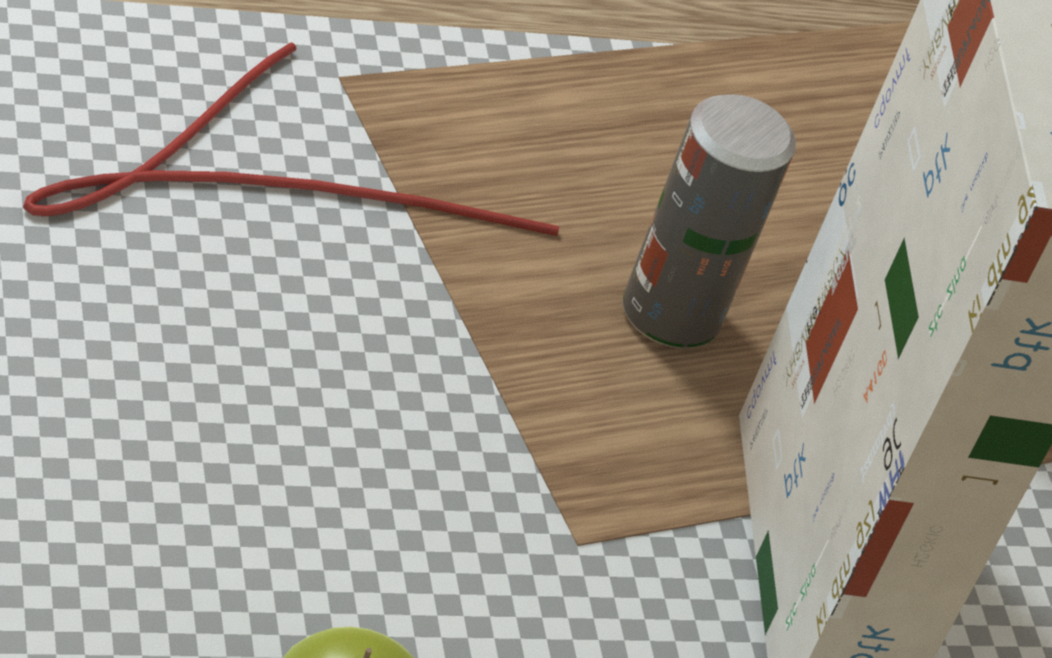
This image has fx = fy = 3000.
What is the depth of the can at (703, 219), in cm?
148.6
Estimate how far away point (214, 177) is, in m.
1.524
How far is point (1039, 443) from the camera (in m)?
1.237
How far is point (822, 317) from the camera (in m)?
1.388
